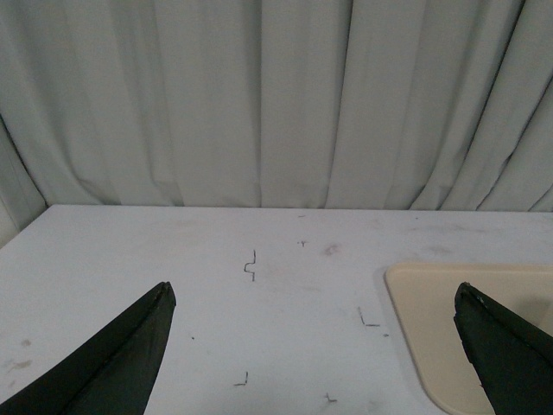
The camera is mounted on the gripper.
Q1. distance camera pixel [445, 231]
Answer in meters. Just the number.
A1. 0.594

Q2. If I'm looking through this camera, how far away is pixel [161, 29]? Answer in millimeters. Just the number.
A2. 456

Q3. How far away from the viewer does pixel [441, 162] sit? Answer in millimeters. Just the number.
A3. 577

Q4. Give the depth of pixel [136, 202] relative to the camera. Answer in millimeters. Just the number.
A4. 638

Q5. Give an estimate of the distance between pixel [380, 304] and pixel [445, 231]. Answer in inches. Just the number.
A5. 9.2

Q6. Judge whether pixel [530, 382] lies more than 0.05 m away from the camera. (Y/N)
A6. Y

